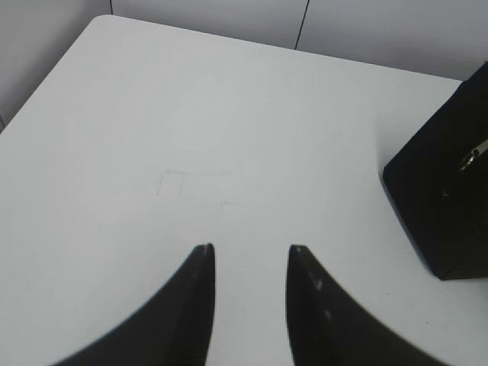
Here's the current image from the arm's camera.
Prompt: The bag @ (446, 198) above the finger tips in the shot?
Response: yes

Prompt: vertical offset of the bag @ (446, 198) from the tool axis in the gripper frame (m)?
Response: down 0.085m

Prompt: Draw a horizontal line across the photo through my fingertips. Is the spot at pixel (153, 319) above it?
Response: no

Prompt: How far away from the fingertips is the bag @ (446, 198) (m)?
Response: about 0.328m

